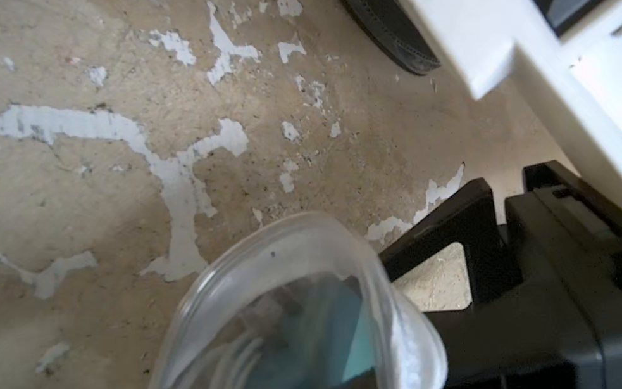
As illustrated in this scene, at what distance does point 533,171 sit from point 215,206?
11.8 cm

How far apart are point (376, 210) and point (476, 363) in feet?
0.43

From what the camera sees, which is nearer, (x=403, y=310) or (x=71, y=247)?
(x=403, y=310)

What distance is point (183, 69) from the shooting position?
0.543 ft

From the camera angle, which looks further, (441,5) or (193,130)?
(193,130)

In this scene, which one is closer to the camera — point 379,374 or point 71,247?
point 379,374

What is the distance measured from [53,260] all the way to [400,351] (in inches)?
3.93

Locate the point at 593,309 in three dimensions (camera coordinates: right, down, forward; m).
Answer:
(0.057, 0.022, 0.076)

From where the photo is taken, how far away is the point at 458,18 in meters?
0.08

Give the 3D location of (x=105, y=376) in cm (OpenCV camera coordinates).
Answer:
(-5.5, 4.7, 13.2)

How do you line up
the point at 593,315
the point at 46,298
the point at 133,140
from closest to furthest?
the point at 593,315 < the point at 46,298 < the point at 133,140

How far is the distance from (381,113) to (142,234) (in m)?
0.13

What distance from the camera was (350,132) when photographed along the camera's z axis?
0.21m

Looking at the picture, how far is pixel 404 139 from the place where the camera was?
236mm

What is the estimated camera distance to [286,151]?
0.19m

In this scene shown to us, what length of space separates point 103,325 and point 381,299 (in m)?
0.09

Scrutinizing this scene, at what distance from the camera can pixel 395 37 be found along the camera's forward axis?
0.747 feet

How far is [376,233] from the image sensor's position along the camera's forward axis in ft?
0.68

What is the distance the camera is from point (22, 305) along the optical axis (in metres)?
0.12

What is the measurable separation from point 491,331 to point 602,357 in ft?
0.07

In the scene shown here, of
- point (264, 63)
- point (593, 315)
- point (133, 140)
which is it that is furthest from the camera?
point (264, 63)

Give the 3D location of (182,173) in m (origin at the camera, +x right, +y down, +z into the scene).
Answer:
(-0.042, -0.007, 0.157)

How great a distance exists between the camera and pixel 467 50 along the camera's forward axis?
8.5 cm
